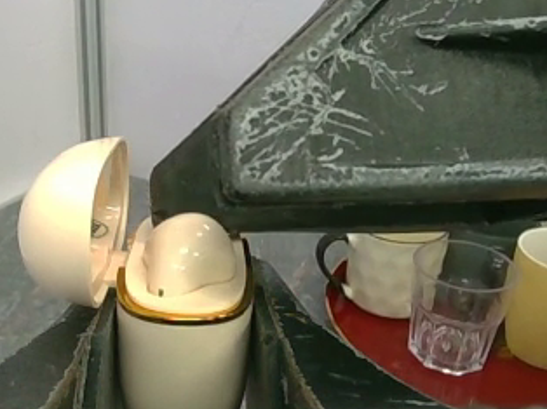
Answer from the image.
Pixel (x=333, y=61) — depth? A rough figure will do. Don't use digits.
One hundred two millimetres

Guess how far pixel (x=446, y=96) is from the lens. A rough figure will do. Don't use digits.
One hundred three millimetres

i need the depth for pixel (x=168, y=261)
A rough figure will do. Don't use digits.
One hundred eight millimetres

